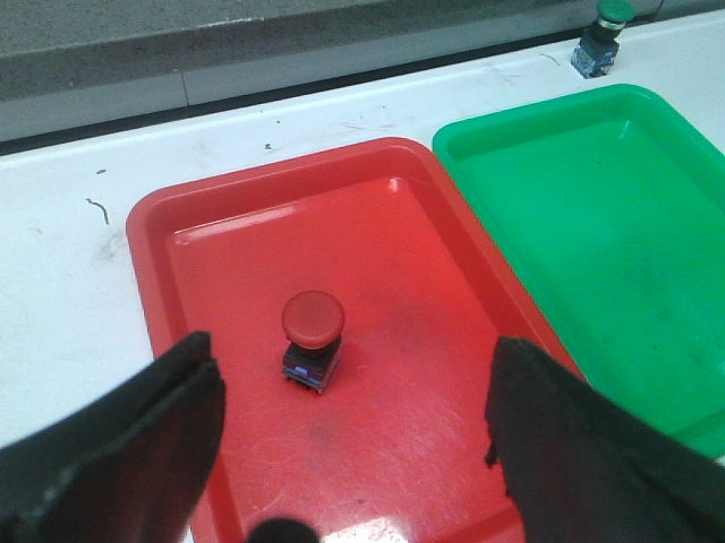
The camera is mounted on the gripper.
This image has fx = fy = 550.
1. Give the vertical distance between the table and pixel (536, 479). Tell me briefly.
Relative to the table, the height of pixel (536, 479) is 267 mm.
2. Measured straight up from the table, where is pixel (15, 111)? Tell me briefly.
Measured up from the table, pixel (15, 111) is at 39 mm.
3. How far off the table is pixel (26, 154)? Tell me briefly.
Relative to the table, the height of pixel (26, 154) is 0 mm.
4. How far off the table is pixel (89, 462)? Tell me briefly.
Relative to the table, the height of pixel (89, 462) is 295 mm.
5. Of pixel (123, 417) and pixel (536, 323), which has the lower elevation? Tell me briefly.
The one that's lower is pixel (536, 323).
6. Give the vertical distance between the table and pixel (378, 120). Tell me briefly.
Relative to the table, the height of pixel (378, 120) is 0 mm.
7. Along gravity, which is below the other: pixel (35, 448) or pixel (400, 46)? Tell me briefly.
The one that's lower is pixel (400, 46).
